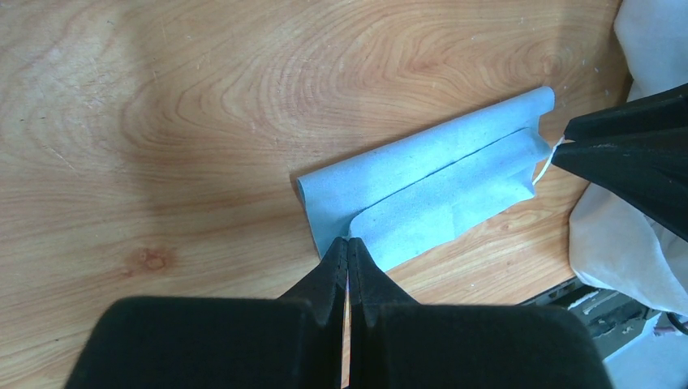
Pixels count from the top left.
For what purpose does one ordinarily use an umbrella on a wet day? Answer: One ordinarily uses an umbrella to stay dry in the rain.
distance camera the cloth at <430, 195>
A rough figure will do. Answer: 17 cm
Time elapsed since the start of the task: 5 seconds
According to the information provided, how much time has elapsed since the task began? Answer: The elapsed time is 5 seconds.
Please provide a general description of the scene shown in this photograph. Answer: A folded light blue cloth lies on a wooden surface with visible grain. Black, pointed gripper jaws extend into view from the bottom edge, and another pair reaches in from the right near the end of the cloth. White fabric and some dark equipment are visible at the right side.
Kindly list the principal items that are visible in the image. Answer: Blue cloth, black gripper jaws, white fabric, wooden surface
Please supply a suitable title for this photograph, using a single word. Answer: Folding
